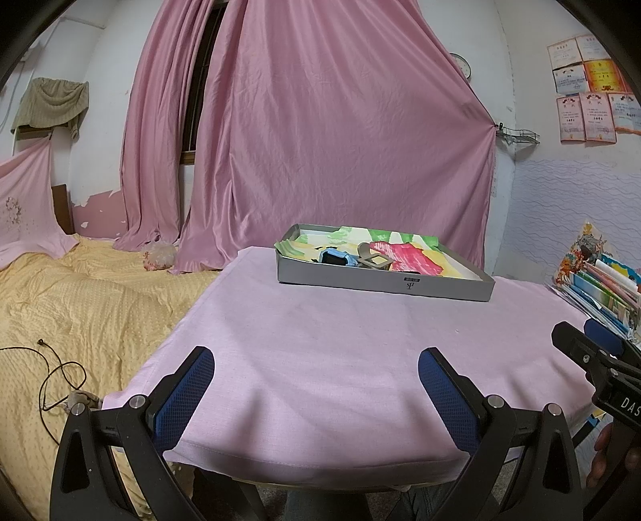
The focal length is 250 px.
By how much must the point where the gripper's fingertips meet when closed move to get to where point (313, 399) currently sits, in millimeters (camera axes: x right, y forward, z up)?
(-2, 27, -49)

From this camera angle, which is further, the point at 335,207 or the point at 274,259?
the point at 335,207

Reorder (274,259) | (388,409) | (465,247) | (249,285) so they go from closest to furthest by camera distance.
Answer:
(388,409), (249,285), (274,259), (465,247)

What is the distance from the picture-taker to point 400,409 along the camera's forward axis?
0.498ft

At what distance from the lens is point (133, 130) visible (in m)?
1.057

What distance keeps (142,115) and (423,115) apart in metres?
1.706

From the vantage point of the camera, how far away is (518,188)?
104.9 centimetres

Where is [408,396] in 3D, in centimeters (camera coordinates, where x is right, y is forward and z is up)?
(6.9, 16.3, -8.9)

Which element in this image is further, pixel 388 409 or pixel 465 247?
pixel 465 247

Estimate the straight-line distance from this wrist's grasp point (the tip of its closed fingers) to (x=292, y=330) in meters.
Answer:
0.106

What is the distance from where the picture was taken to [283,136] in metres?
0.993

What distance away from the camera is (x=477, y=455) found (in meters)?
0.041

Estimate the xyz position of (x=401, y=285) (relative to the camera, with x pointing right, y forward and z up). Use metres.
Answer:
(0.115, 0.323, -0.009)

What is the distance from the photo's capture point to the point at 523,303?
345 millimetres

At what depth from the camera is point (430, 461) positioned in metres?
0.110

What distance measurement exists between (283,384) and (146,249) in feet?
4.843

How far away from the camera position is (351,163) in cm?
105.5

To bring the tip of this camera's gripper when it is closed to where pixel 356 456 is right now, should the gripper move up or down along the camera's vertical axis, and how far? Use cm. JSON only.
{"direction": "down", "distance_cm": 6.9}

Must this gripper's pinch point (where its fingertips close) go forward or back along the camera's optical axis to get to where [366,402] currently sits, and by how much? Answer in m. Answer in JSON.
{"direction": "forward", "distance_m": 0.028}

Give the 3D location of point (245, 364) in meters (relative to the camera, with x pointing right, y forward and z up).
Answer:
(-0.056, 0.181, -0.067)

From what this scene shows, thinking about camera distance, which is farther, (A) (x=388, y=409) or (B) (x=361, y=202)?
(B) (x=361, y=202)

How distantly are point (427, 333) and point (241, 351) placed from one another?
0.630 feet

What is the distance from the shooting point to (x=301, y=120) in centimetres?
98.0

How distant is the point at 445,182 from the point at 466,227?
0.269m

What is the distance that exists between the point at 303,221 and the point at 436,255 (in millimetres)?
711

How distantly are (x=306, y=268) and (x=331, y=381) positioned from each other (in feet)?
0.557

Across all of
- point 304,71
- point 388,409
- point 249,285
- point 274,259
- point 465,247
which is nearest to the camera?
point 388,409
